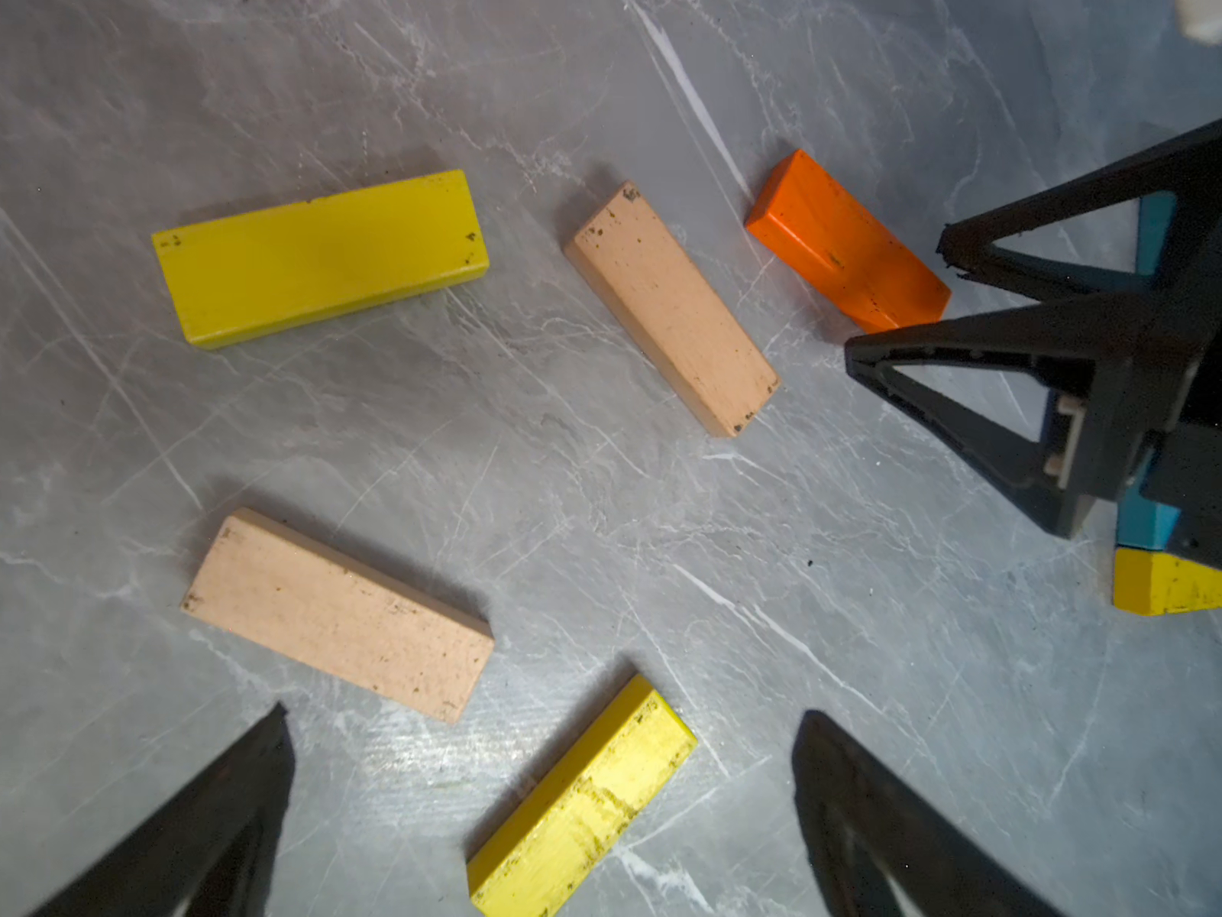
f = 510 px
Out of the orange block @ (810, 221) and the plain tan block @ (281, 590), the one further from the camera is the orange block.
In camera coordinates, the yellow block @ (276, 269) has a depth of 14.9 centimetres.
